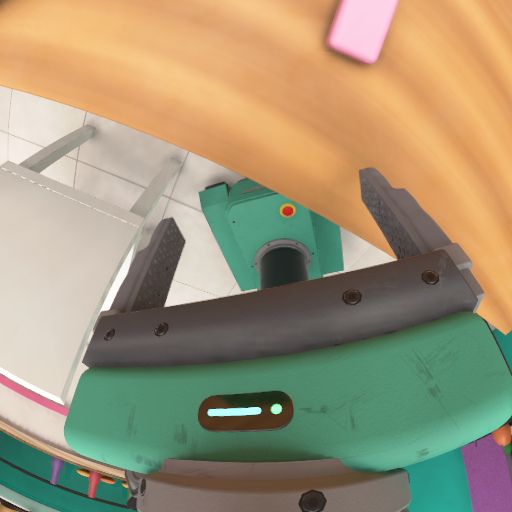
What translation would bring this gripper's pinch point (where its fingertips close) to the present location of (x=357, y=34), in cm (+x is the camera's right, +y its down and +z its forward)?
(4.4, -7.9, -5.9)

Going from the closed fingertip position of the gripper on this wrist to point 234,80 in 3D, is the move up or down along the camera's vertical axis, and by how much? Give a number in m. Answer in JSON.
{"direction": "up", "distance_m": 0.066}

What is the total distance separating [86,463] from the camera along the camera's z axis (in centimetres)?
116.8

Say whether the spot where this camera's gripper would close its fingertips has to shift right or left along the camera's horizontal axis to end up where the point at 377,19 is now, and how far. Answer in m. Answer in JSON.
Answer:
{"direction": "right", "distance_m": 0.054}

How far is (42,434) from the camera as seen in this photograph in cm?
114.8

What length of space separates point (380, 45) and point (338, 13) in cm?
2.7

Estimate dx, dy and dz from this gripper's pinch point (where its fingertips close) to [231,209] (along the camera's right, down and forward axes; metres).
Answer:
(-0.079, -0.110, 0.633)

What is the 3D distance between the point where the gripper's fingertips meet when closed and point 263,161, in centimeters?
2.9

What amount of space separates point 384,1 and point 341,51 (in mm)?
39

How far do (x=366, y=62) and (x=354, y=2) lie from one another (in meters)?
0.03

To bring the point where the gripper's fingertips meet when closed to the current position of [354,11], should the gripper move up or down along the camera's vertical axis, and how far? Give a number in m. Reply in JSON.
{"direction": "up", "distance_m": 0.089}

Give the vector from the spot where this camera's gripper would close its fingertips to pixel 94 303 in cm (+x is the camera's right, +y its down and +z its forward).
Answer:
(-27.0, 10.6, 22.5)

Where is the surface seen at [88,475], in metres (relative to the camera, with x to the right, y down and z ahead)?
(-1.217, 1.595, 1.174)

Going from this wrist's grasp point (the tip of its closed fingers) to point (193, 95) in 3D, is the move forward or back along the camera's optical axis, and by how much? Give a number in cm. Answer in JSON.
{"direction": "back", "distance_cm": 2.4}

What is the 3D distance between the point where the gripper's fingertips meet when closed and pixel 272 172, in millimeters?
25

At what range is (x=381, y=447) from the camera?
1.27 inches

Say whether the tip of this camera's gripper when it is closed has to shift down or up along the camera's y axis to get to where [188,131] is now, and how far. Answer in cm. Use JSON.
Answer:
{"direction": "up", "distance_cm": 4.4}

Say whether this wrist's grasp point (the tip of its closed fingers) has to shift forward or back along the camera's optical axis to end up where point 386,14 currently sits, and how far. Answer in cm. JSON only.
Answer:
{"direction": "back", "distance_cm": 6.9}

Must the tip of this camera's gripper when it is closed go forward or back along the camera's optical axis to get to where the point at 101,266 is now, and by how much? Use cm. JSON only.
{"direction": "forward", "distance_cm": 27.8}

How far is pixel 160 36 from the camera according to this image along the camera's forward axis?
0.333 ft
